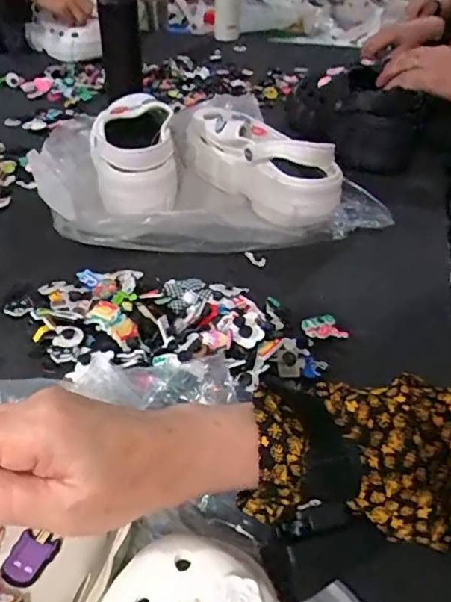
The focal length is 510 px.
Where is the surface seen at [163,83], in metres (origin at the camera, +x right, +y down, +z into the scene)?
(-0.131, -0.457, 1.074)

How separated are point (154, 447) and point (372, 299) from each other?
0.793 m

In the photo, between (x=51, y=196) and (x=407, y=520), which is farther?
(x=51, y=196)

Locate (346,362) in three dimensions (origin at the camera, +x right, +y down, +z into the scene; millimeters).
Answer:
(244, 124, 1045)

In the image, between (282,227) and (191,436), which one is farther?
(282,227)

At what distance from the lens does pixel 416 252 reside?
894 mm

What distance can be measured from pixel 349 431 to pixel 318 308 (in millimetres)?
727

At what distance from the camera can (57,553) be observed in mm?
242

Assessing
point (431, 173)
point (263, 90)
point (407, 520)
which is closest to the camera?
point (407, 520)

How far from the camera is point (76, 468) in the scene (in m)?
0.217

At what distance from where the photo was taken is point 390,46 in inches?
40.54

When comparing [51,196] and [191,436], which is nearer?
[191,436]

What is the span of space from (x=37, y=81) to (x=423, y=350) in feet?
3.091

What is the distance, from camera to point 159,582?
0.235 meters

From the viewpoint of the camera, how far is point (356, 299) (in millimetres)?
976

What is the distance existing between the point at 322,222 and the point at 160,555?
1.462ft

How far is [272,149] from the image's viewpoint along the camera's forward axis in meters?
0.590

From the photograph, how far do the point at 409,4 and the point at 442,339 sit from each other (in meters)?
2.107

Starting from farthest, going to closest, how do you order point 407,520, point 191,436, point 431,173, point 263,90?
point 263,90 → point 431,173 → point 407,520 → point 191,436

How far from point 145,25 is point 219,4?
268 millimetres

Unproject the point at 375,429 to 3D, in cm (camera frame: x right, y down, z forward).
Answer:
(8.3, 7.2, 29.0)

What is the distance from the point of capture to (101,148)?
0.603 metres

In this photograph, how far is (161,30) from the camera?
155.2 centimetres
